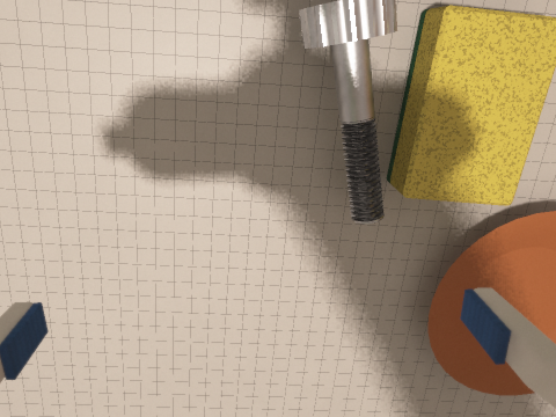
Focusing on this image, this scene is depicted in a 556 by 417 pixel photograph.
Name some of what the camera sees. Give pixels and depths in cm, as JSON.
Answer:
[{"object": "bolt", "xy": [353, 89], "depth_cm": 23.5}, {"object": "sponge", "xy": [473, 103], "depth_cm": 24.4}, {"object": "plate", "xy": [543, 285], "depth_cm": 32.5}]

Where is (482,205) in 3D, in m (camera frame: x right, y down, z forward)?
(0.135, -0.002, 0.303)

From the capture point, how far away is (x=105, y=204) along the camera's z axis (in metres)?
0.28

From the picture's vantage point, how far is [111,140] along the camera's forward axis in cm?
26.5

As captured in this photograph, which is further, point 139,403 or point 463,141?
point 139,403

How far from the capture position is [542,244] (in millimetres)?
312

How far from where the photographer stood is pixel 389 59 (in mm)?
264

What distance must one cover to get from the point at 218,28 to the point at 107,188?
118 millimetres

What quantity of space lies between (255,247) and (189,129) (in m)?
0.09

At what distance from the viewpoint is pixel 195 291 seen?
1.006ft

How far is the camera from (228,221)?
29.0 cm

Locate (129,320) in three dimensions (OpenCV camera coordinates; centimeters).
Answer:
(-10.5, 7.9, 31.0)

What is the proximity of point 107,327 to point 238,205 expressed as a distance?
13.1cm

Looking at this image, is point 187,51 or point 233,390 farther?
point 233,390

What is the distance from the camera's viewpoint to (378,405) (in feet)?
1.17

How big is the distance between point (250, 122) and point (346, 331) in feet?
0.55

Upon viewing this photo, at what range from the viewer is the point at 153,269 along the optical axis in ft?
0.98

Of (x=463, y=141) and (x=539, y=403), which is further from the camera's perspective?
(x=539, y=403)
